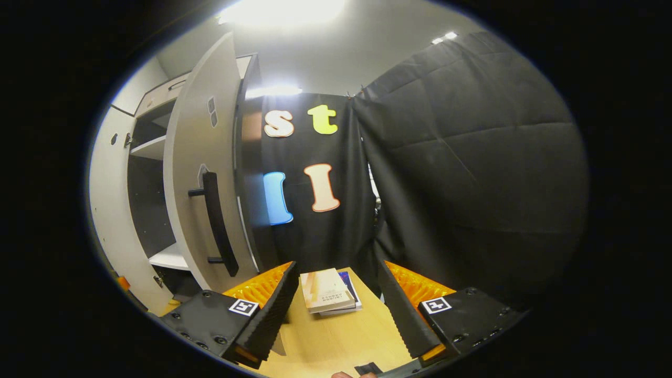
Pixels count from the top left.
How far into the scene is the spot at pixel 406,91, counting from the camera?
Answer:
The depth is 62.5 cm.
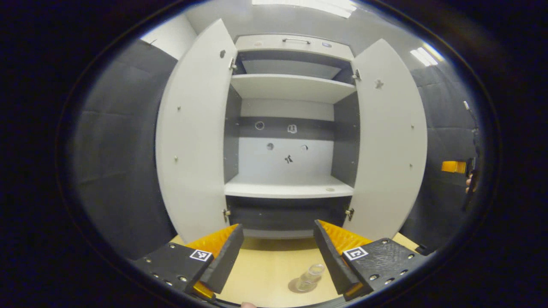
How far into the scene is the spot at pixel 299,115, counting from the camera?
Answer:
The depth is 65.8 cm.
